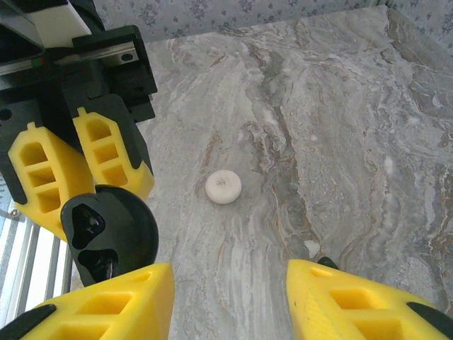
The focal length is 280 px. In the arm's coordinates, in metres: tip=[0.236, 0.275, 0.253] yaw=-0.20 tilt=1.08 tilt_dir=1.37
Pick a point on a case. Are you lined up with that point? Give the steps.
Case: pixel (117, 226)
Spot straight below the gripper: below the image
Error right in the image ≈ -0.045 m
Error up in the image ≈ 0.021 m
Image right, in the arm's axes = (cos(yaw), sin(yaw)) = (cos(-0.20), sin(-0.20)) = (0.980, -0.199)
Image up, in the arm's axes = (-sin(yaw), cos(yaw)) = (0.199, 0.980)
Move = error right * image right + error up * image up = -0.045 * (0.980, -0.199) + 0.021 * (0.199, 0.980) = (-0.040, 0.030) m
Goal = tip + move = (0.236, 0.275) + (-0.040, 0.030) = (0.196, 0.305) m
Distance to move = sqrt((-0.040)^2 + 0.030^2) = 0.050 m
Lined up (within 0.02 m)? 0.050 >= 0.02, so no
